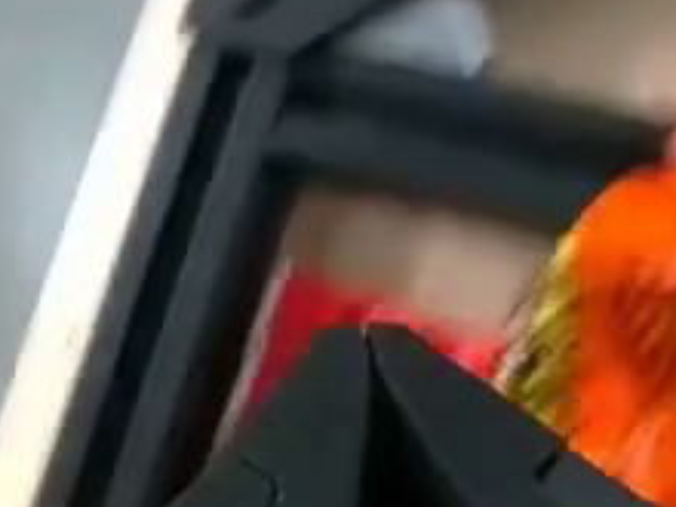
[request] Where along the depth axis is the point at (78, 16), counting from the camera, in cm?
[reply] 123.8 cm.
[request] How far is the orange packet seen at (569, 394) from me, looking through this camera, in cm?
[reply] 12.7 cm.
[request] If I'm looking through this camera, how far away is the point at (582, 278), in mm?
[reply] 123 mm.
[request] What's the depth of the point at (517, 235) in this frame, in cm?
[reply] 16.5 cm.
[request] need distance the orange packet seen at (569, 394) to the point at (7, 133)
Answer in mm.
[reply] 1213 mm.
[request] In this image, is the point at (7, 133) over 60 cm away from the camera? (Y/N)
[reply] Y.
